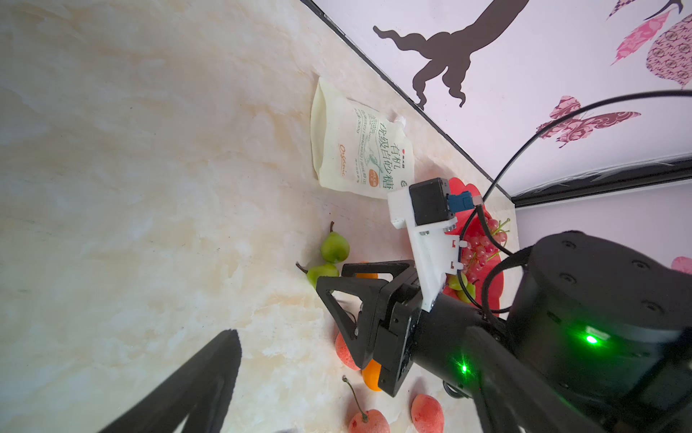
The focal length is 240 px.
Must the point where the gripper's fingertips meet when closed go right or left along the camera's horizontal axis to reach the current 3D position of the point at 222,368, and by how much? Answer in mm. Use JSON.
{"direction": "left", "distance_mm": 45}

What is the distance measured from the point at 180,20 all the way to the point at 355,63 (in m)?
0.24

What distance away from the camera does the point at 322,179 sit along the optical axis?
0.28 meters

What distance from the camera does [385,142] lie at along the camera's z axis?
38.7 centimetres

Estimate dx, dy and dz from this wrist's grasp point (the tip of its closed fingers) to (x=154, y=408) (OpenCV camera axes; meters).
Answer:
(-0.048, -0.003, -0.033)

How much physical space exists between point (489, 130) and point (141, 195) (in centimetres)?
66.2

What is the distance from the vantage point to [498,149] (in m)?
0.64

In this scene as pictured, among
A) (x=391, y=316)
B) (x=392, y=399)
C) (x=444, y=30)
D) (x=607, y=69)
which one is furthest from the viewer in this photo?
(x=607, y=69)

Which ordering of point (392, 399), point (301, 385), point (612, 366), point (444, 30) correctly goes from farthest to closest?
point (444, 30) → point (392, 399) → point (301, 385) → point (612, 366)

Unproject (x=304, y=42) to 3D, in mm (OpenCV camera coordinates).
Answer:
(-61, -203, 321)

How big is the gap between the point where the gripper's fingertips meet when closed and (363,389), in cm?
24.5

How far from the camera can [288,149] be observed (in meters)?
0.28

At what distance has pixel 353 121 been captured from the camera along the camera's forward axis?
12.69 inches

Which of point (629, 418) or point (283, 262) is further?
point (283, 262)

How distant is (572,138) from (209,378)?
2.678ft

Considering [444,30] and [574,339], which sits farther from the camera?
[444,30]

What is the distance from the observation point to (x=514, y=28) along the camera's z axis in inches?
15.22

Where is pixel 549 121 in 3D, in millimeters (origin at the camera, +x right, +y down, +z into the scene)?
(458, -181, 553)

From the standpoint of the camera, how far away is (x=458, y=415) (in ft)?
1.30

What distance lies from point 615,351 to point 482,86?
0.50 meters

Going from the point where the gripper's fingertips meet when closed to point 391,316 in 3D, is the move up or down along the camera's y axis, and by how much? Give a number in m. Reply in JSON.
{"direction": "down", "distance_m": 0.021}

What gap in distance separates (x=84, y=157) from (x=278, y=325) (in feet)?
0.64

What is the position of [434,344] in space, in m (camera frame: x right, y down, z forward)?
(0.062, 0.094, 0.176)

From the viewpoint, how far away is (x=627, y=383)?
0.11 m

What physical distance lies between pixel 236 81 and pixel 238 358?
0.25m

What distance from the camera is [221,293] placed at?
0.683 ft

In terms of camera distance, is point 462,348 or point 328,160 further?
point 328,160
